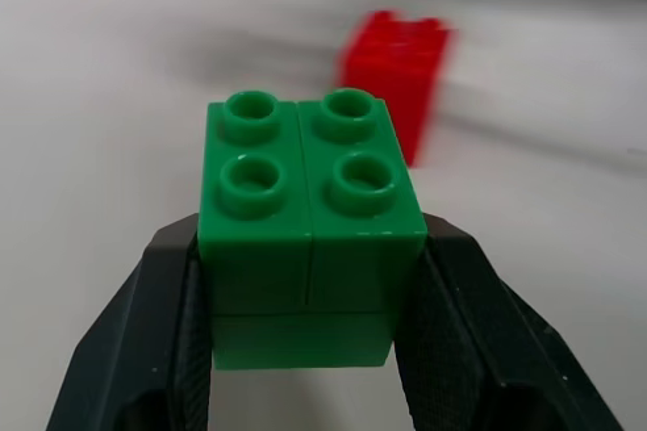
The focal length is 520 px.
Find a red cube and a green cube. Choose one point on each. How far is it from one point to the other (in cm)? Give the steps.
Red cube: pixel (393, 67), depth ~ 16.2 cm
Green cube: pixel (301, 212), depth ~ 7.6 cm
Gap across the image ~ 5.8 cm
Depth gap = 16.2 - 7.6 = 8.6 cm
Distance = sqrt(gap across the image**2 + depth gap**2) = sqrt(5.8**2 + 8.6**2) = 10.4 cm
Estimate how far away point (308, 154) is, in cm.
8.5
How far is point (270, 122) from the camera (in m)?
0.086
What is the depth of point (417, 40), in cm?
17.2
